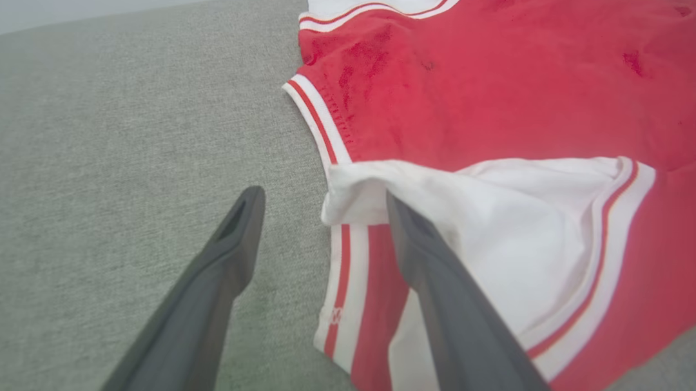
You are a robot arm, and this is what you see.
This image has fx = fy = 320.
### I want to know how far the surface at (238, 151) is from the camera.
Approximately 16.9 centimeters.

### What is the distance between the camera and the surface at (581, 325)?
Approximately 11.4 centimeters.

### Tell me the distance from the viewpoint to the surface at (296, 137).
Approximately 17.6 centimeters.

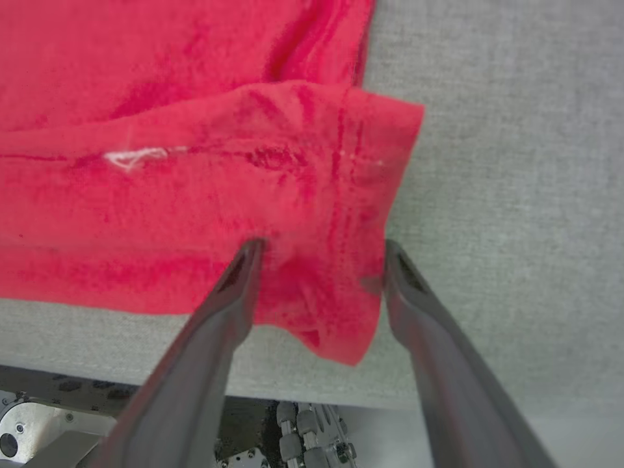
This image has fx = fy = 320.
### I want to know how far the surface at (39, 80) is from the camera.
Approximately 10.3 centimeters.

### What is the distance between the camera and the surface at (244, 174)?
Approximately 10.1 centimeters.

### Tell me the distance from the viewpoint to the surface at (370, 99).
Approximately 8.7 centimeters.

